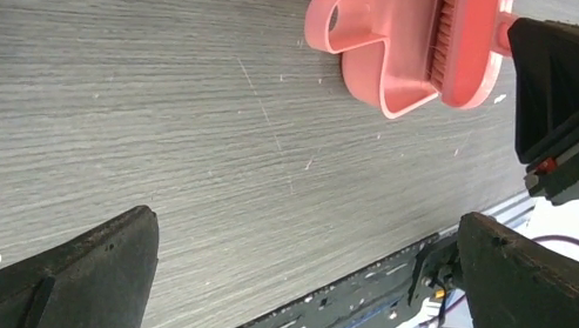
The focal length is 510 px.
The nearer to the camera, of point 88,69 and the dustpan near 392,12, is point 88,69.
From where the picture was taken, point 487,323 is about 12.0 centimeters away.
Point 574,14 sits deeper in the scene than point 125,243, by 49.6 centimeters.
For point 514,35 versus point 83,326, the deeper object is point 514,35.
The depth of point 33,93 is 19.5 centimeters.
